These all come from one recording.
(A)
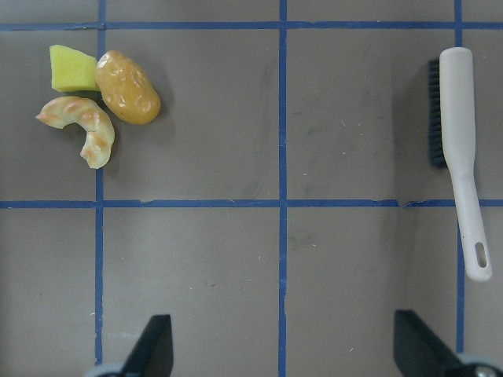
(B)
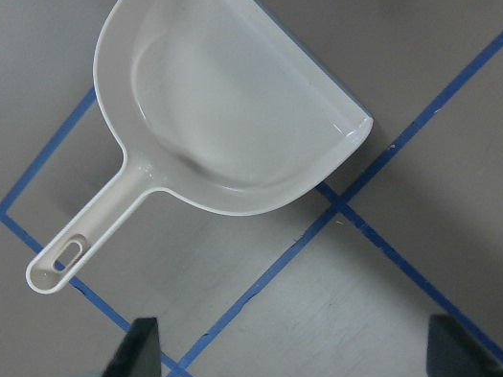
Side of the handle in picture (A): right.
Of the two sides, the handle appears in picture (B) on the left.
